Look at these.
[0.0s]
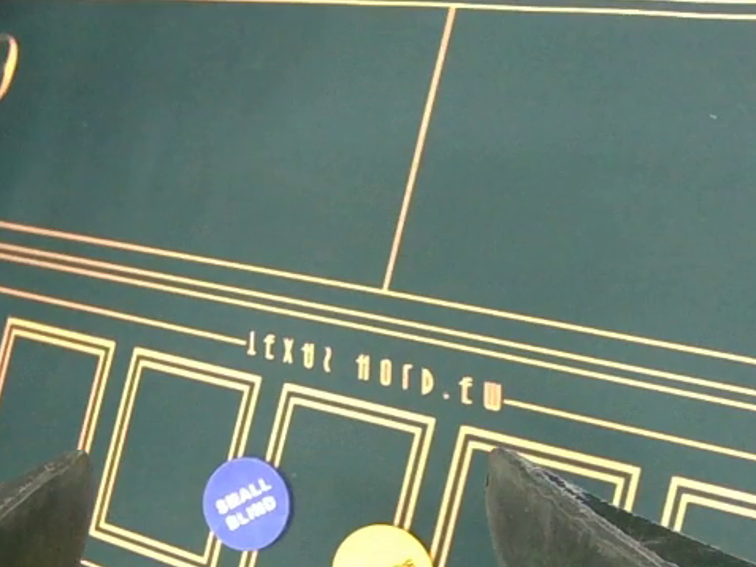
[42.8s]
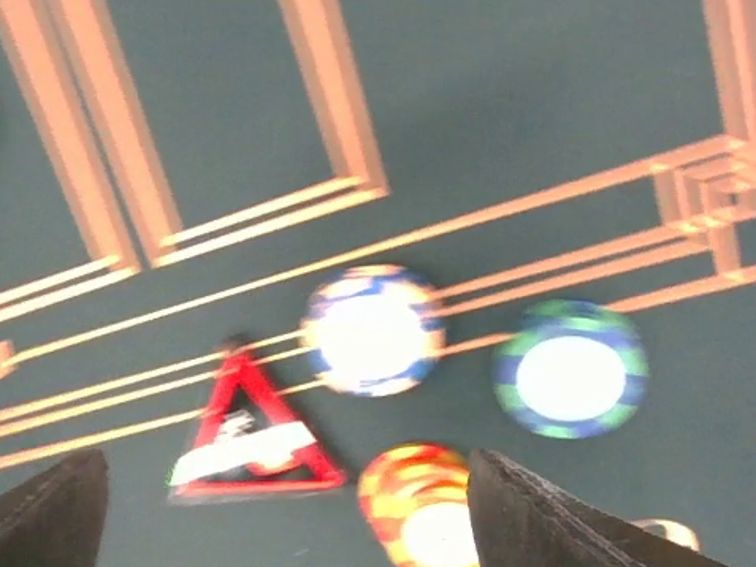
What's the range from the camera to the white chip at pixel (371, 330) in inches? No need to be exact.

Around 9 in.

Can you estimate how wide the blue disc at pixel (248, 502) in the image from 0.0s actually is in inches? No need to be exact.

Around 2 in.

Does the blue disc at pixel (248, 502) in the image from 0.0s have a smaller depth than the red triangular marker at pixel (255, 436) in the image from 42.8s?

No.

